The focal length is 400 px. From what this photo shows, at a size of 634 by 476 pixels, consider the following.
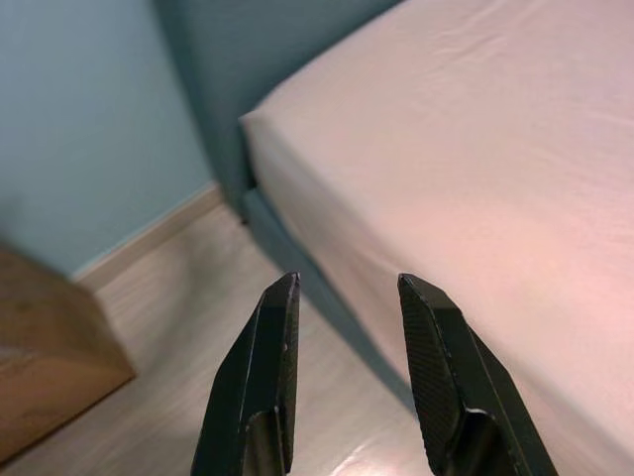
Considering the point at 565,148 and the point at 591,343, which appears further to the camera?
the point at 565,148

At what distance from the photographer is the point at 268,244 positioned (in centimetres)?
78.1

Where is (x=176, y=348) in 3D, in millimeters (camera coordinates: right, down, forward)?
(-285, 233, 812)

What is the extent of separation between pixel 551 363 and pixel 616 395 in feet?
0.162

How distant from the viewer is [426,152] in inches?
18.18

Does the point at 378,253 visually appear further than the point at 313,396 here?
No

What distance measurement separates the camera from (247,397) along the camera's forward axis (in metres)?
0.070

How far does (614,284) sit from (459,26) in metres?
0.413

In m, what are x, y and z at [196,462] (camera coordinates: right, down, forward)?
(-0.019, 0.036, 0.062)

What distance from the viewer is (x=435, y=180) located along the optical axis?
44.1 cm

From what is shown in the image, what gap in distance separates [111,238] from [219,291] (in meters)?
0.238

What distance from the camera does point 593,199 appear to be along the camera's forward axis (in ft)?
1.363

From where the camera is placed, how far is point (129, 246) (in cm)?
83.1

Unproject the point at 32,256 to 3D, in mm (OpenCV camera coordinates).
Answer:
(-535, 43, 750)

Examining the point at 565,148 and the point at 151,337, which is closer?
the point at 565,148

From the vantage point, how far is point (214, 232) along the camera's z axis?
889 millimetres

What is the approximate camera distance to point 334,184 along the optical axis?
45.4 centimetres

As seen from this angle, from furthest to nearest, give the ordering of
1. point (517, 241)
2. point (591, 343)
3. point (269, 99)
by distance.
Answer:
point (269, 99) → point (517, 241) → point (591, 343)

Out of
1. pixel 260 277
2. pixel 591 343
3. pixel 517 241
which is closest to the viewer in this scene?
pixel 591 343

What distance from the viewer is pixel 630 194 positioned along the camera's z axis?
1.367 feet

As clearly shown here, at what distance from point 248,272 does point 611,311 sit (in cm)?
65.1

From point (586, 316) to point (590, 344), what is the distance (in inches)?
0.98

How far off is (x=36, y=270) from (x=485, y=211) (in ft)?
2.560
